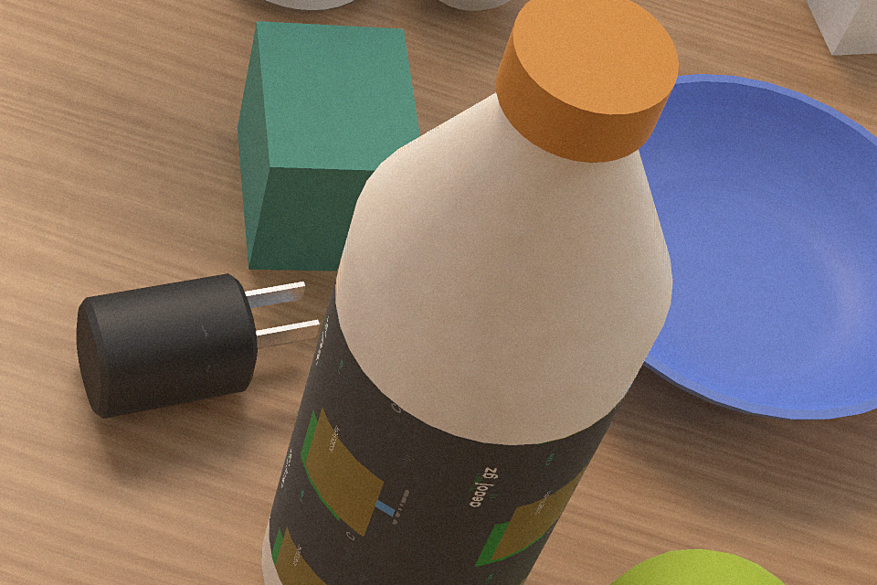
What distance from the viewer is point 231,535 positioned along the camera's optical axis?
472mm

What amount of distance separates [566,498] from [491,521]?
2.4 cm

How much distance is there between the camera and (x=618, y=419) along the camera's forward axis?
1.700 ft

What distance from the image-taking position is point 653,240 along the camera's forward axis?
1.157 feet

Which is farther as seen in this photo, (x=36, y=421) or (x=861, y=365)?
(x=861, y=365)

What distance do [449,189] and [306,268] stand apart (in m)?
0.190

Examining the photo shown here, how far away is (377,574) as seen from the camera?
1.356 feet

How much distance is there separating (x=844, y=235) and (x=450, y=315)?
25.5 cm

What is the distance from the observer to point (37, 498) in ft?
1.530

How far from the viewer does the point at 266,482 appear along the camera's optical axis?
483 millimetres

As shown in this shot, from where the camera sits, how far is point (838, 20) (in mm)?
617

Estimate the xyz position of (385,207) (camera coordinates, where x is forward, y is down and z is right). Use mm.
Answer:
(354, -16, -10)

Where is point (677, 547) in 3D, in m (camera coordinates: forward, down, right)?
(0.497, 0.070, 0.065)

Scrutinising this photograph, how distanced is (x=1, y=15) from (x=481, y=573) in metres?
0.252

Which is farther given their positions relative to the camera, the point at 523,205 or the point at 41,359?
the point at 41,359

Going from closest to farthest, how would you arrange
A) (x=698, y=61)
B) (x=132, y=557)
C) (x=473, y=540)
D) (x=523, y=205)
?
(x=523, y=205) → (x=473, y=540) → (x=132, y=557) → (x=698, y=61)

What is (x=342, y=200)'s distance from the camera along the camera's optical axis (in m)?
0.500
